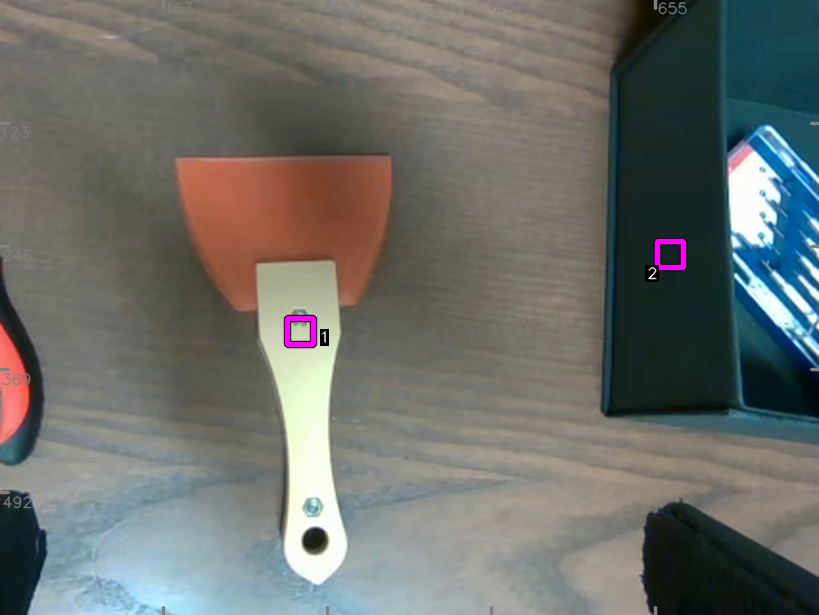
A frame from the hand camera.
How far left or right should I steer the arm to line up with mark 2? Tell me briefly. Looks like 13.4 centimetres to the right.
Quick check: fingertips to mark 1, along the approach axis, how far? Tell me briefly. Mark 1: 15.6 centimetres.
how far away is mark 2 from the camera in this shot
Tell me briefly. Depth: 25.5 centimetres.
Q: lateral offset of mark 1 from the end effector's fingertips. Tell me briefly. Roughly 1.8 centimetres to the left.
